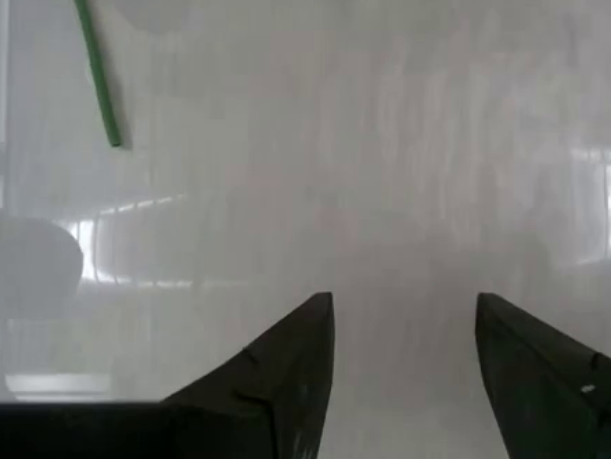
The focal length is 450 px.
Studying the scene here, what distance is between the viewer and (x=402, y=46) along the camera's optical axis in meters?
0.15

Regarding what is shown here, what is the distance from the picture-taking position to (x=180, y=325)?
168mm

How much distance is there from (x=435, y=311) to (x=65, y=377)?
145 millimetres

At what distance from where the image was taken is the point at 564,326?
0.12 meters

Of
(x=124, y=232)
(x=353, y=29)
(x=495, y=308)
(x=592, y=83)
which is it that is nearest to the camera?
(x=495, y=308)

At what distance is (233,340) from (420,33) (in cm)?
12.2

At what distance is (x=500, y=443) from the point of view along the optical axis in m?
0.12

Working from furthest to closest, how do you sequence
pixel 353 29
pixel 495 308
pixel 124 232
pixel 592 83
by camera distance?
pixel 124 232 → pixel 353 29 → pixel 592 83 → pixel 495 308

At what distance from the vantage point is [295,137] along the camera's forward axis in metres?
0.16

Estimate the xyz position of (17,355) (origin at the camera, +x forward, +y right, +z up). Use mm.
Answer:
(196, -116, -51)

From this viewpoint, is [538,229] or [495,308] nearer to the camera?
[495,308]

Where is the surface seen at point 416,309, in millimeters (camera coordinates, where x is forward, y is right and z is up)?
(137, 35, -25)

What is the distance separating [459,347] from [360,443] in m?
0.04

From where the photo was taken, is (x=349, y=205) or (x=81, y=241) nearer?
(x=349, y=205)

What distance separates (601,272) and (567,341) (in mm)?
59

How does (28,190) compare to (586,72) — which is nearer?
(586,72)

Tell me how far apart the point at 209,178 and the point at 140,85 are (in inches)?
2.02

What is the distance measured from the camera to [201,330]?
165mm

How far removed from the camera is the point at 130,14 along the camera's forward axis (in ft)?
0.63

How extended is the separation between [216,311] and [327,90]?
86 millimetres

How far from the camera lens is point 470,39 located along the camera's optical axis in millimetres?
139

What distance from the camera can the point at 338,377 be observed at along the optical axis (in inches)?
5.67

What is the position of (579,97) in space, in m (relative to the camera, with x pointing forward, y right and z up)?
(0.125, 0.082, 0.039)
